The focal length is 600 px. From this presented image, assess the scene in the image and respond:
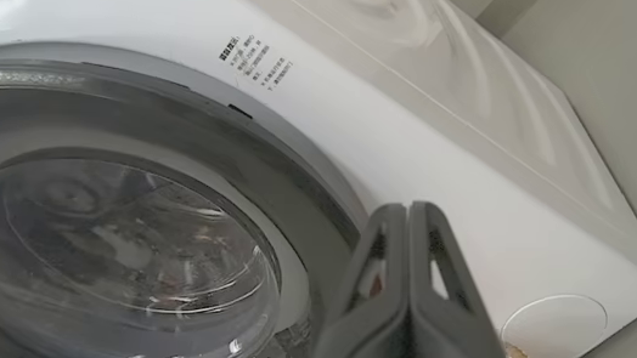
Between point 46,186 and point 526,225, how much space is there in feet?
1.397

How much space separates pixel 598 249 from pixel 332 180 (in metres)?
0.265

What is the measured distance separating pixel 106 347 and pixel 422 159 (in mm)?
432

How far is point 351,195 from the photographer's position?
1.597 ft

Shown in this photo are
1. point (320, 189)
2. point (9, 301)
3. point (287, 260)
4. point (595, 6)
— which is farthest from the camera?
point (595, 6)

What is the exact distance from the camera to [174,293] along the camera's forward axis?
663 mm

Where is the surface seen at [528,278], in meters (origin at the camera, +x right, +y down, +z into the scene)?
(0.199, 0.097, 0.557)

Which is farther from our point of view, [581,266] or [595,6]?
[595,6]

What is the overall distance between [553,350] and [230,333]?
349mm

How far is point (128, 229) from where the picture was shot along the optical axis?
60.6 centimetres

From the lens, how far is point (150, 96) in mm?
416

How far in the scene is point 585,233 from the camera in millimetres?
524

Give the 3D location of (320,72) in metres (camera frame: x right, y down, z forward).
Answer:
(0.000, -0.080, 0.447)

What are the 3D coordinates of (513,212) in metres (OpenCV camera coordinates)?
(0.170, 0.030, 0.512)

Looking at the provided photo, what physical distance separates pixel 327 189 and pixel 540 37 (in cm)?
83.1

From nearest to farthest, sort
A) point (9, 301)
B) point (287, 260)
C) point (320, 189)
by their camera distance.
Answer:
point (320, 189)
point (287, 260)
point (9, 301)

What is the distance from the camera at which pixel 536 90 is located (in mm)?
814

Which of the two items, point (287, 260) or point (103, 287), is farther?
point (103, 287)

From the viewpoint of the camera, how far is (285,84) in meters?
0.455

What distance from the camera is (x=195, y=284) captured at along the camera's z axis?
0.653 m

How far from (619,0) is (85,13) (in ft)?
2.806

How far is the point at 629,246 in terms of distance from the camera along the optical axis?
56.4 centimetres
